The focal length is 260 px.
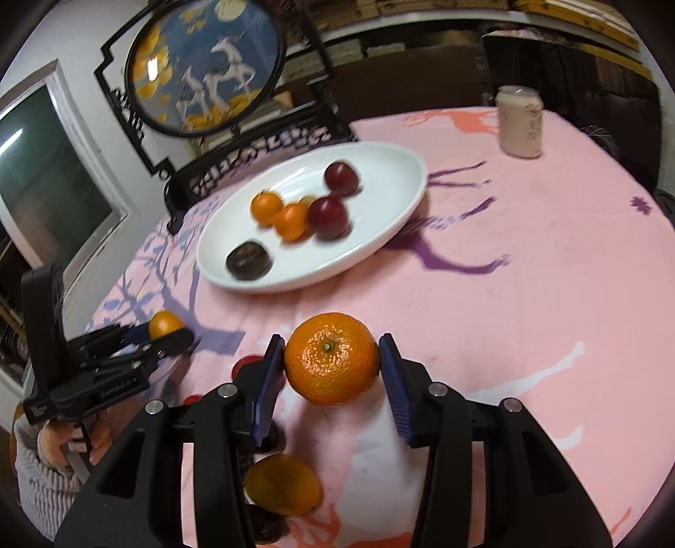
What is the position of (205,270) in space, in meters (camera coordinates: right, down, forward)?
(-0.117, -0.004, 0.218)

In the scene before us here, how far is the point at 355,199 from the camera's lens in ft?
0.89

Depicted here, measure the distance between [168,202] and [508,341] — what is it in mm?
553

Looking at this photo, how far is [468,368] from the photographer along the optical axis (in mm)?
127

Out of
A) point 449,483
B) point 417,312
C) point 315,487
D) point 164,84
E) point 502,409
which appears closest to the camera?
point 449,483

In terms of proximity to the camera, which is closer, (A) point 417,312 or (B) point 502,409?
(B) point 502,409

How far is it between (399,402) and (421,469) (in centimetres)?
6.2

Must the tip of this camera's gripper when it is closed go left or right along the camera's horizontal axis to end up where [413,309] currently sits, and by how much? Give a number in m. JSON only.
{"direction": "right", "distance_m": 0.052}

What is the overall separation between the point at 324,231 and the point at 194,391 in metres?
0.17

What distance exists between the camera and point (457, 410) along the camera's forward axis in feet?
0.21

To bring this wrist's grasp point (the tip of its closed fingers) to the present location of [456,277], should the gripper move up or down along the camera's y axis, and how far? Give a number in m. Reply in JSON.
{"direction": "up", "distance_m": 0.035}

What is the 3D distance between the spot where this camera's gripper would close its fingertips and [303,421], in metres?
0.06

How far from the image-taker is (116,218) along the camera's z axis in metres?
0.99

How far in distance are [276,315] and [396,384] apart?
0.14 meters

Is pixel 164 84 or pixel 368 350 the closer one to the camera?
pixel 368 350

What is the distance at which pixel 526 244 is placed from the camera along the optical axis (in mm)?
162

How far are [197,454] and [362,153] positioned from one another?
0.34m

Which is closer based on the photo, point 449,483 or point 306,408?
point 449,483

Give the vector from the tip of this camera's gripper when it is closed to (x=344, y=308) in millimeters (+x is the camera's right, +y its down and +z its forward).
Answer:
(6, -13, 56)

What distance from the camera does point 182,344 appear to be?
0.19m

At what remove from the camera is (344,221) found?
218 mm

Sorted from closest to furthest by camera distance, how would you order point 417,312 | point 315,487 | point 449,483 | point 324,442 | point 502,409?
point 449,483, point 502,409, point 315,487, point 324,442, point 417,312

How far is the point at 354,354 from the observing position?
4.08 inches

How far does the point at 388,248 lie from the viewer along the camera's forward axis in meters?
0.21

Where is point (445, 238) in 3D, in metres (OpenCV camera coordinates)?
(0.091, -0.030, 0.197)

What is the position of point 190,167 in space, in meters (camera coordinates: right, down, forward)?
(-0.281, -0.210, 0.420)

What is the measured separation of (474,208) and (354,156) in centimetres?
17.7
